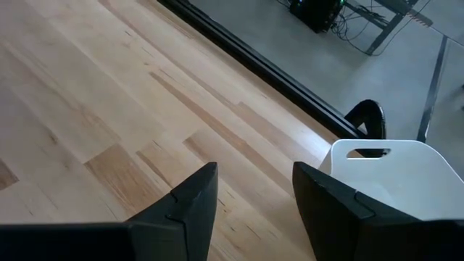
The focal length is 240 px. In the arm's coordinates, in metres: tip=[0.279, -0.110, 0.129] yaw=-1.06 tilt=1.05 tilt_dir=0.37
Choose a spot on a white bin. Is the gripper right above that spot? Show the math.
White bin: at (395, 181)
Spot straight below the gripper: (211, 244)
Gap right in the picture ≈ 0.226 m
Gap up in the picture ≈ 0.081 m
Picture right, in the arm's axes = (cos(yaw), sin(yaw)) = (cos(-1.06), sin(-1.06)) = (0.489, -0.872)
Picture up, in the arm's axes = (-sin(yaw), cos(yaw)) = (0.872, 0.489)
Move = gap right · picture right + gap up · picture up = 0.226 · (0.489, -0.872) + 0.081 · (0.872, 0.489) = (0.181, -0.157) m
Goal = tip + move = (0.279, -0.110) + (0.181, -0.157) = (0.460, -0.267) m
Length of the move = √(0.181² + (-0.157)²) = 0.240 m
Lined up (within 0.02 m)? 0.240 ≥ 0.02, so no
